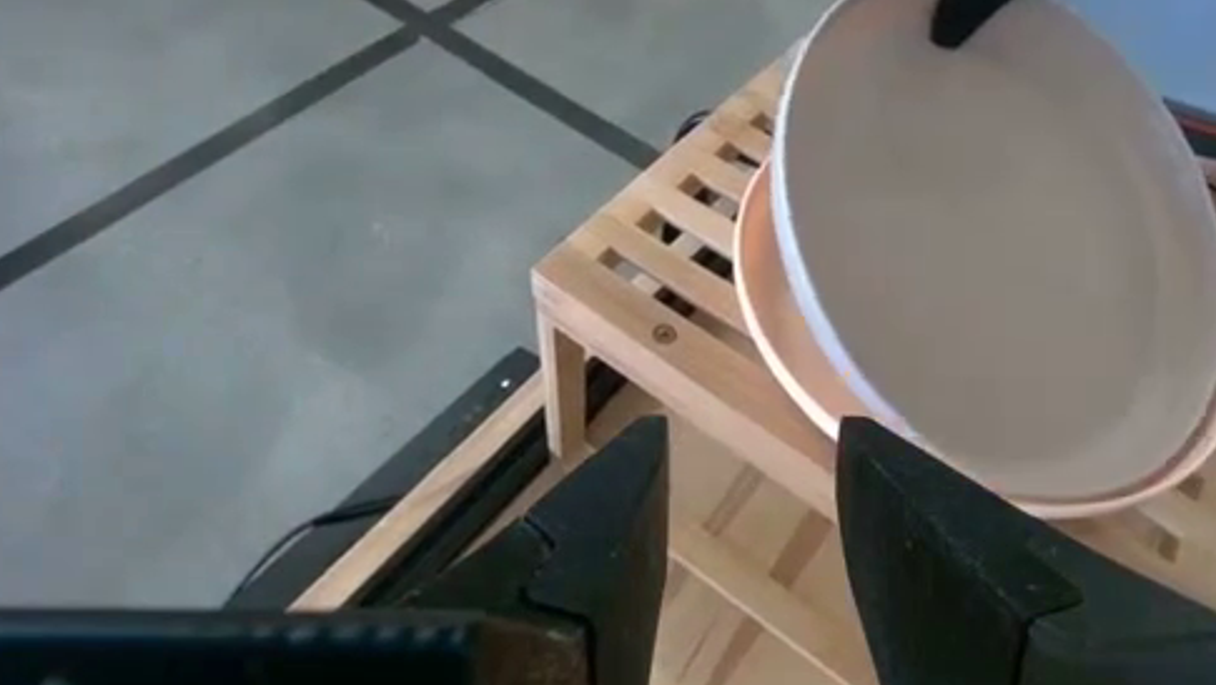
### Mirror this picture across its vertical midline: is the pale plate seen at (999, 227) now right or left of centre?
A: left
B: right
A: left

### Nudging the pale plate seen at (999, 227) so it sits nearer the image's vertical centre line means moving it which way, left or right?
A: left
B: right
A: left

